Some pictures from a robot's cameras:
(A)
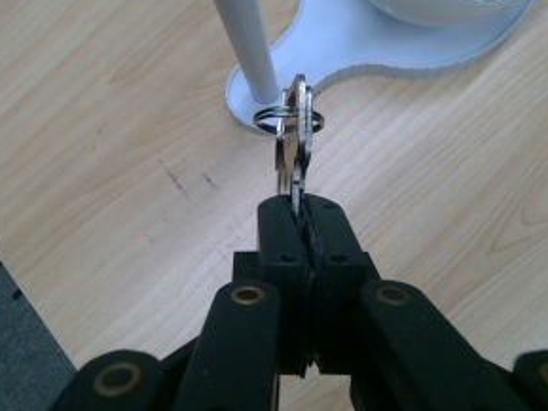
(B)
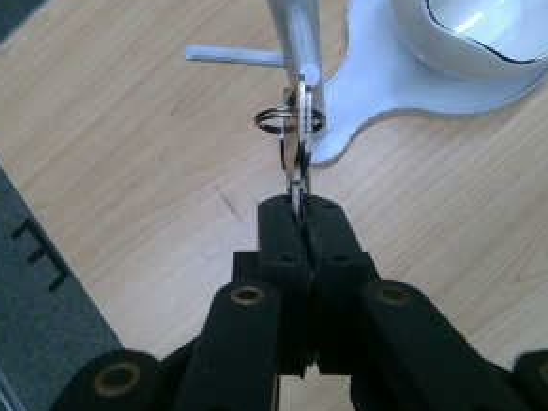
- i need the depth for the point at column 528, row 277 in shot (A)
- 0.28 metres
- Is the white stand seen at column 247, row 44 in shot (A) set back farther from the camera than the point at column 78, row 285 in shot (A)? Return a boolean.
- false
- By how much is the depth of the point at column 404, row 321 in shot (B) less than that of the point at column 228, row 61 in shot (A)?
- 0.25 metres
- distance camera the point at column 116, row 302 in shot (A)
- 0.30 metres
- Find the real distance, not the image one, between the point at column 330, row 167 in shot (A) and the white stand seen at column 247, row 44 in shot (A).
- 0.11 metres
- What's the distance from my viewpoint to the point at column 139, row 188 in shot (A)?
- 0.31 metres
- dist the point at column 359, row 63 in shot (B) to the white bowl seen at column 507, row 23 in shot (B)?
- 0.11 metres
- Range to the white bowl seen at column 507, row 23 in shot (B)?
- 0.32 metres
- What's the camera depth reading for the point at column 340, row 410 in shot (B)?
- 0.32 metres
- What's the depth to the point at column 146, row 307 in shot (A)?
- 0.30 metres
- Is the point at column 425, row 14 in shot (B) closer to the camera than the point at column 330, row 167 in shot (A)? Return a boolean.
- true
